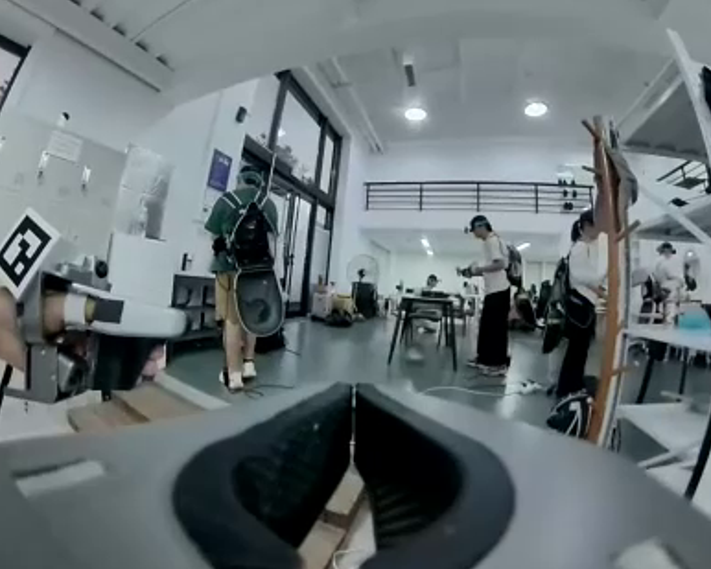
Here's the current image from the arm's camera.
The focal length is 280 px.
the point at 129,91 distance from lens: 1.68 m
the point at 186,151 depth: 2.37 m
the point at 212,151 observed depth: 2.66 m
the point at 481,363 camera depth: 2.82 m
measured distance the point at 129,91 to the point at 203,58: 0.75 m
the point at 295,367 observed depth: 2.62 m
